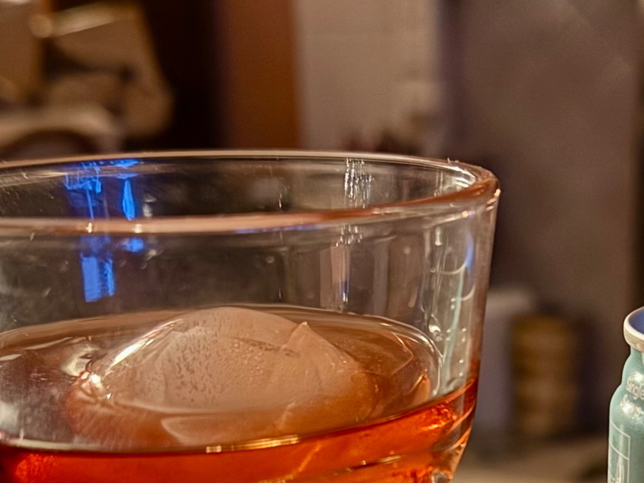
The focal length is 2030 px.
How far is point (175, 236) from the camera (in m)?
0.255
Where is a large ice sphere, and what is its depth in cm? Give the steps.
Pixel: (220, 383)
Edges: (68, 399), (365, 371)
Size in the image = sqrt((365 - 68)^2 + (399 - 371)^2) = 298 px
Physical size ≈ 4.0 cm
Distance = focal length * physical size / size in the image = 2030 * 4.0 / 298 = 27.2 cm
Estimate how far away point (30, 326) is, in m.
0.292
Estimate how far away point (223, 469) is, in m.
0.266
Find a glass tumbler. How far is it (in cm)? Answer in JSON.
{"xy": [188, 467], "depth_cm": 26.5}
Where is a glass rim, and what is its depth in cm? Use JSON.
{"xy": [73, 226], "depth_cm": 25.5}
